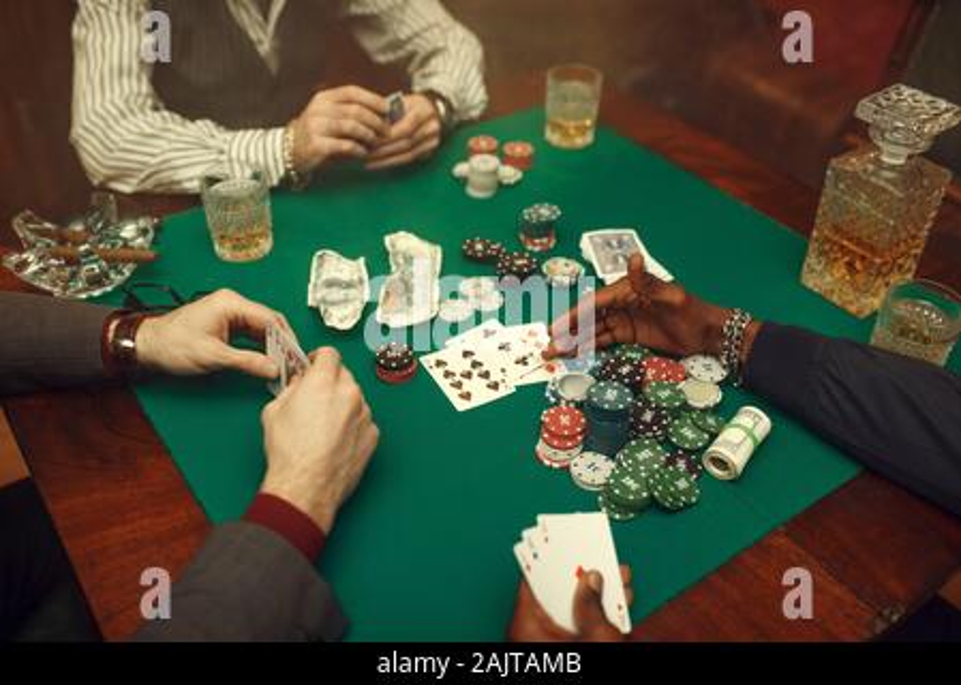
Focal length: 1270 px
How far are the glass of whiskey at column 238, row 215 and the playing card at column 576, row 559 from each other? about 0.506 m
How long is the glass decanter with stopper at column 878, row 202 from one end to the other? about 0.212 m
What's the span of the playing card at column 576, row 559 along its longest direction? about 0.102 m
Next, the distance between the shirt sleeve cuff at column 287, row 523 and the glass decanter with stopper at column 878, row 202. about 0.620 m
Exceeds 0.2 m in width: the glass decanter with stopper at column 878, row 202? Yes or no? no
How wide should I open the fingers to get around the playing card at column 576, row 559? about 0.060 m
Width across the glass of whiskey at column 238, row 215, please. about 0.085 m
